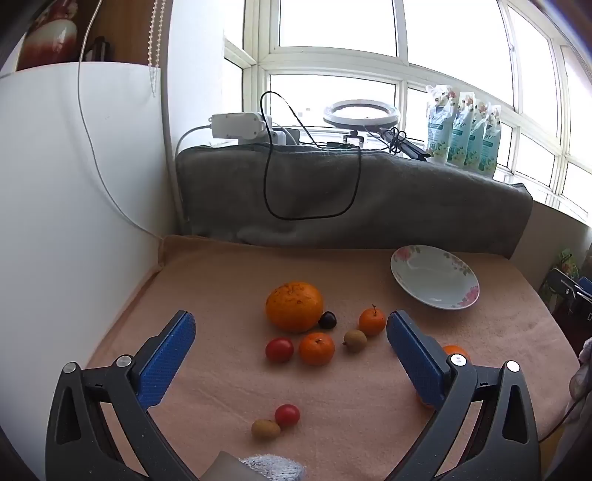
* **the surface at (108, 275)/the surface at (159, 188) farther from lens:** the surface at (159, 188)
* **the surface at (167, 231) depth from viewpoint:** 41.0 cm
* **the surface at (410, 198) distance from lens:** 35.5 cm
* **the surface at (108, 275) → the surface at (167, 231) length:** 17.4 cm
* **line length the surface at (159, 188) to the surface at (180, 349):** 38.0 cm
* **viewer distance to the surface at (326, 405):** 19.4 cm
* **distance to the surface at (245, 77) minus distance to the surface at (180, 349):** 74.8 cm
